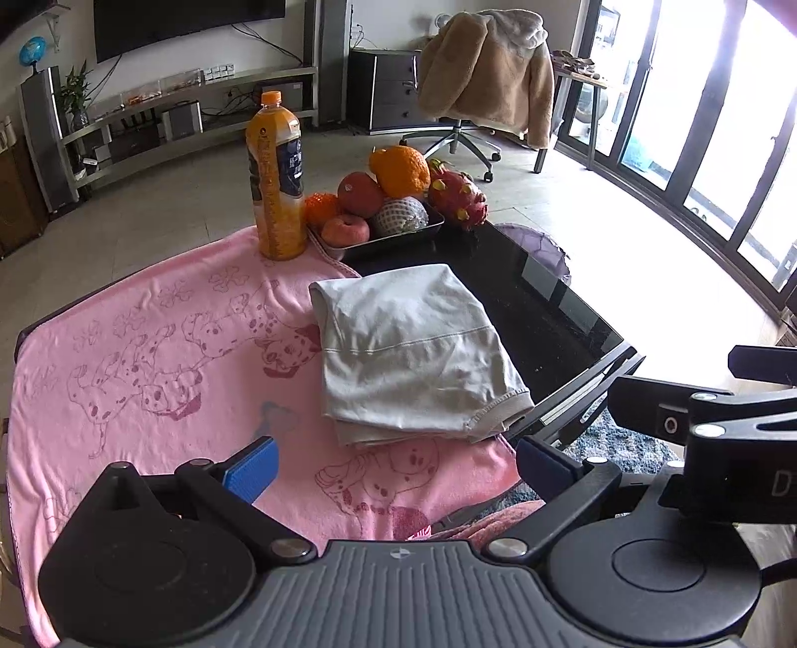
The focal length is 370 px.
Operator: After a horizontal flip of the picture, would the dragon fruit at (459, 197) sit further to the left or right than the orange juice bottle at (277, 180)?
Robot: Left
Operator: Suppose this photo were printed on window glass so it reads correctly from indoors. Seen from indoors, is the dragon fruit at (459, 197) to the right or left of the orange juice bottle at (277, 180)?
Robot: Right
